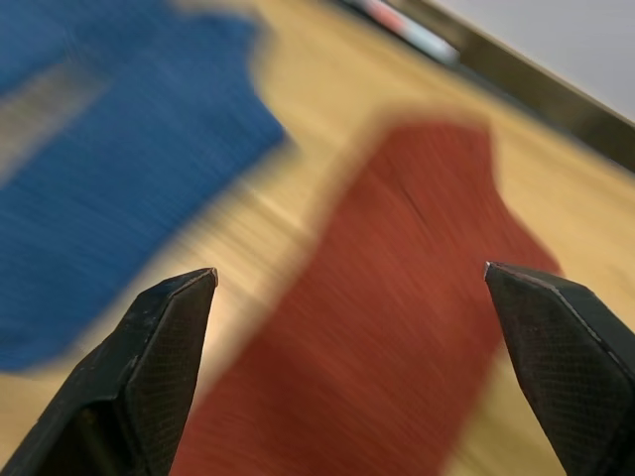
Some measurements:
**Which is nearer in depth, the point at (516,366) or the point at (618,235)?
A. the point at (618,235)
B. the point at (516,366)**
B

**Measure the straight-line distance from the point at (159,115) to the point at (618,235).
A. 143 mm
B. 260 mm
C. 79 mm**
B

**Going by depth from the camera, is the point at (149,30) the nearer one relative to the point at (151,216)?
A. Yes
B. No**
B

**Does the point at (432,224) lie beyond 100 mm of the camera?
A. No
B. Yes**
B

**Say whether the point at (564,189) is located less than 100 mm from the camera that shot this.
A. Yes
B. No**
B

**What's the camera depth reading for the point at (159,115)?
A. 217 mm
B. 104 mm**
A

